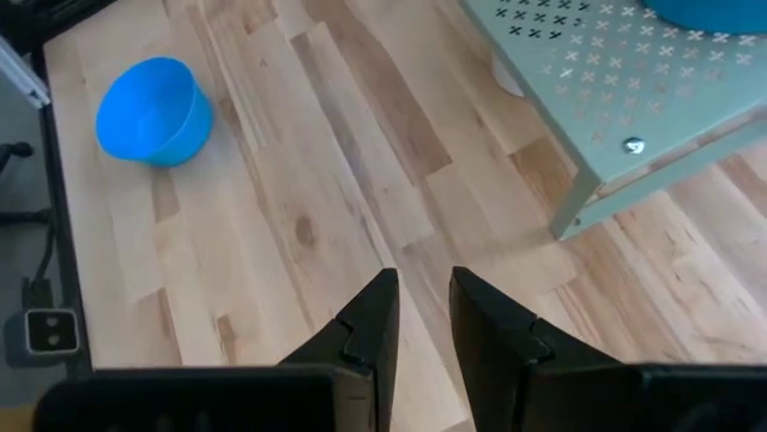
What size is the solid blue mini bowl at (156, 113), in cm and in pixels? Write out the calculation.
True span: about 12.3 cm
Opposite edges: (102, 100), (213, 120)
Apparent span = sqrt((213 - 102)^2 + (120 - 100)^2) = 113 px
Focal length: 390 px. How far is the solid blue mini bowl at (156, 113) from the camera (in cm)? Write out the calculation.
Depth = focal length * true span / apparent span = 390 * 12.3 / 113 = 42.5 cm
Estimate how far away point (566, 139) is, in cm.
20.4
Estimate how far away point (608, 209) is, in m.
0.32
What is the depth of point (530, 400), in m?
0.06
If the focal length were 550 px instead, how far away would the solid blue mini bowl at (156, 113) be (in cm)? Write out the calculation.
Depth = focal length * true span / apparent span = 550 * 12.3 / 113 = 59.9 cm
